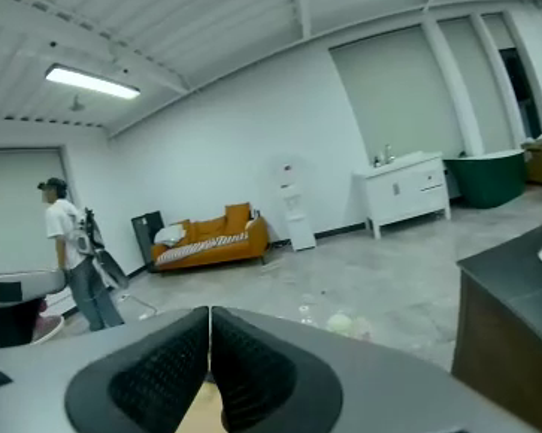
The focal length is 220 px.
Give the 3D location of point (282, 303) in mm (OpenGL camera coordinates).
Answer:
(120, -754, -1935)

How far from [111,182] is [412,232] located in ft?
15.121

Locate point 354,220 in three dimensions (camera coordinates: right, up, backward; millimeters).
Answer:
(1165, -59, -3178)

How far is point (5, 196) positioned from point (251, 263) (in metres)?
3.471

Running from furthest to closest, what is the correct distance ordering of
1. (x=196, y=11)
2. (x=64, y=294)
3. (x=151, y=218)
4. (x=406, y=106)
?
(x=151, y=218) > (x=406, y=106) > (x=64, y=294) > (x=196, y=11)

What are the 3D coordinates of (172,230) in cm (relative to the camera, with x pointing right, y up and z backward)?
(-155.6, -24.6, -335.8)

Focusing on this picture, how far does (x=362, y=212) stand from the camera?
3.141 metres

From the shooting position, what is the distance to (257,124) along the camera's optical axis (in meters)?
3.071

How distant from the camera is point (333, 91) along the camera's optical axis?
2.839 meters

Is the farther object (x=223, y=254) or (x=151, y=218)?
(x=151, y=218)

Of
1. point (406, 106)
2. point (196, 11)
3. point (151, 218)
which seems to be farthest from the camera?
point (151, 218)

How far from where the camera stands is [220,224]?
10.820 ft

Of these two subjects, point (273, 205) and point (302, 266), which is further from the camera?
point (273, 205)

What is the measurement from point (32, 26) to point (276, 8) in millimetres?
2437

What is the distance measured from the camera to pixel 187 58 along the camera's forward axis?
2.379 meters

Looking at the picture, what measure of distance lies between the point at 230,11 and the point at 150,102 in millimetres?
2024

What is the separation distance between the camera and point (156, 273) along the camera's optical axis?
11.116ft

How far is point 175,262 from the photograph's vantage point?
3.033 m

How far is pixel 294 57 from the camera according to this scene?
2.782 m

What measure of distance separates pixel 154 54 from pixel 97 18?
904mm

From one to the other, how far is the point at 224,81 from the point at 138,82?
1279mm

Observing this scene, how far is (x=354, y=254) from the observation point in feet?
8.241

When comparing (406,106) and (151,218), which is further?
(151,218)
